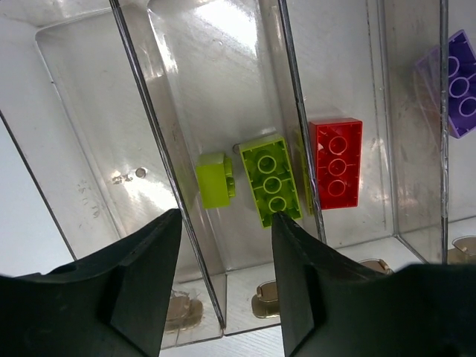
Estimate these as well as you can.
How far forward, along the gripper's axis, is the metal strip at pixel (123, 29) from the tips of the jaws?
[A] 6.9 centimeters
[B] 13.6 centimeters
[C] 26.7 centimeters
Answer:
A
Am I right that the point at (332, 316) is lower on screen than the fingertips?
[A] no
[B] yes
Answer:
B
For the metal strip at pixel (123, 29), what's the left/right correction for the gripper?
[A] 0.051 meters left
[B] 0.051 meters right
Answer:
A
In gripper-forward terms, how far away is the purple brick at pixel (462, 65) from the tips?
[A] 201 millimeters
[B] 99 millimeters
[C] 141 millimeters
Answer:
B
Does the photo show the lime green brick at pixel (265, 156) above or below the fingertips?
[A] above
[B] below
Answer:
A
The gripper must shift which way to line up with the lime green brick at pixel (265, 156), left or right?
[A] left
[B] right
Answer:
B
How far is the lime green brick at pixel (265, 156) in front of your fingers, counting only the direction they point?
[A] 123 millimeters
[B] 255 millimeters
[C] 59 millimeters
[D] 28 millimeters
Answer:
C
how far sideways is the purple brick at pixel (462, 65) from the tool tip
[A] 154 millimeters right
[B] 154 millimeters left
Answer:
A
